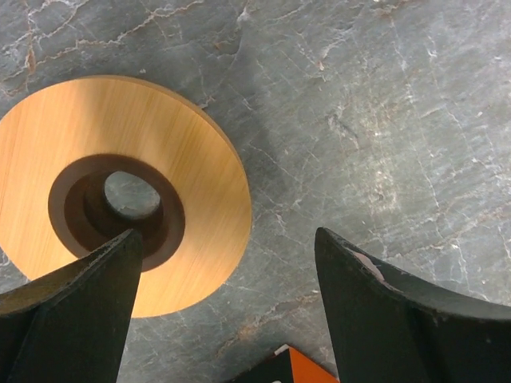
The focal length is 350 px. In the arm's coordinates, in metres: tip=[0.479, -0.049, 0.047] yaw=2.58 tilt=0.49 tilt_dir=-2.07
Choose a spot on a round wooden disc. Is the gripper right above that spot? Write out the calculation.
Round wooden disc: pixel (102, 115)
Going straight down, the gripper lands at: (227, 228)
Gap right in the image ≈ -0.049 m
Gap up in the image ≈ 0.051 m
Image right, in the arm's axes = (cos(yaw), sin(yaw)) = (cos(2.58), sin(2.58)) = (-0.846, 0.533)
Image up, in the arm's axes = (-sin(yaw), cos(yaw)) = (-0.533, -0.846)
Move = gap right × image right + gap up × image up = -0.049 × (-0.846, 0.533) + 0.051 × (-0.533, -0.846) = (0.014, -0.069) m
Goal = tip + move = (0.479, -0.049) + (0.014, -0.069) = (0.493, -0.118) m
Length of the move = √(0.014² + (-0.069)²) = 0.070 m
Lined up (within 0.02 m)? 0.070 ≥ 0.02, so no
